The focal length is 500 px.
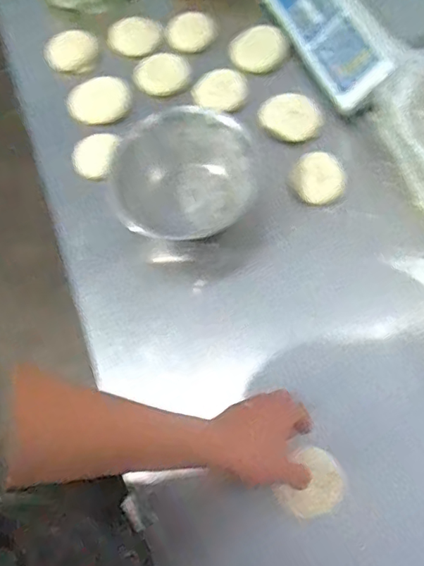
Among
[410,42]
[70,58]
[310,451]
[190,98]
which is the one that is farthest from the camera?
[70,58]

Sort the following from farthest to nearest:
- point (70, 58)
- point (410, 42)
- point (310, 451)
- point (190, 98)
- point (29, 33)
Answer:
point (29, 33) > point (70, 58) > point (190, 98) > point (410, 42) > point (310, 451)

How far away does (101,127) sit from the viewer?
823mm

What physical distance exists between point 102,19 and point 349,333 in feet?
2.490

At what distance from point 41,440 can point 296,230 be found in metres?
0.448

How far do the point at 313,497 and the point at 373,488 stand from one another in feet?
0.379

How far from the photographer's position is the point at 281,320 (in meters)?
0.691

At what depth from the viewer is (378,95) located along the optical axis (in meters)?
0.697

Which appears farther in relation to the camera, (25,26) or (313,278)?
(25,26)

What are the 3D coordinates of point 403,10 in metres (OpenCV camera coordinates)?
(0.287, -0.409, 0.699)

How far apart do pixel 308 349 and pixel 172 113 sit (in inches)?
15.21

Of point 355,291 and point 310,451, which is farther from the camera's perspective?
point 355,291

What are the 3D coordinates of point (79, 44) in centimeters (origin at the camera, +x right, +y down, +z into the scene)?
(-23.5, -42.8, 88.5)

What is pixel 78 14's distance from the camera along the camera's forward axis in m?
0.936

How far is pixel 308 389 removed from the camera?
26.79 inches

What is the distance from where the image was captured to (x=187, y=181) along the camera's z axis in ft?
2.424

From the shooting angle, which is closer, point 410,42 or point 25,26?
point 410,42

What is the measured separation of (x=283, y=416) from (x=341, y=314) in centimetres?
19.2

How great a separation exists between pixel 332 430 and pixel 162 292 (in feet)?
0.974

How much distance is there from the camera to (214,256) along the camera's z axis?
0.727 metres

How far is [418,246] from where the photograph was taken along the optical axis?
69.7 cm

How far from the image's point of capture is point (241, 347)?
2.244 feet

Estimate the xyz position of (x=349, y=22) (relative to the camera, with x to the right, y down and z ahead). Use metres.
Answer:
(0.216, -0.408, 0.738)
